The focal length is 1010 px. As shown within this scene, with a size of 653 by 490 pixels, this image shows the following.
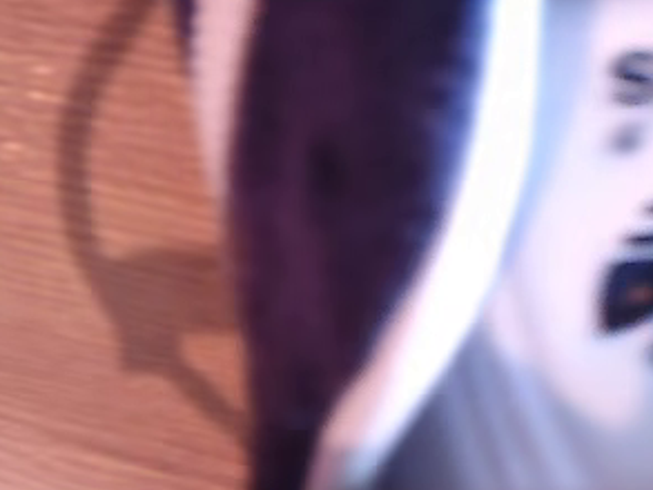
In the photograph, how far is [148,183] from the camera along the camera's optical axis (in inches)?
5.70

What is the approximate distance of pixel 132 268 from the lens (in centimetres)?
14.9

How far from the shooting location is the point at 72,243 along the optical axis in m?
0.149

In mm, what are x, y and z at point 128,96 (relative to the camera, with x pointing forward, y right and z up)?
(141, -27, 20)

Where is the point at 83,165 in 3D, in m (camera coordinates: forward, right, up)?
(0.145, -0.034, 0.011)

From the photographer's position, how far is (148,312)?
151 millimetres

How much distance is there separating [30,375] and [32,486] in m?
0.020

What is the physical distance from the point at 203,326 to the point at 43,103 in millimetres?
38

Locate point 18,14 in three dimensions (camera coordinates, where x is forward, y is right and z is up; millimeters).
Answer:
(139, -40, 30)

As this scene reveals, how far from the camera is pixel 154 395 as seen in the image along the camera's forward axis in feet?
0.509

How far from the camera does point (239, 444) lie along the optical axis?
0.157 m

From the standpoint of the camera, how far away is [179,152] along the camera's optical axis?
143 millimetres

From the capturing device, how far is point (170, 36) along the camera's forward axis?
138 millimetres

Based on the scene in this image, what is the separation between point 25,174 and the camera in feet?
0.478
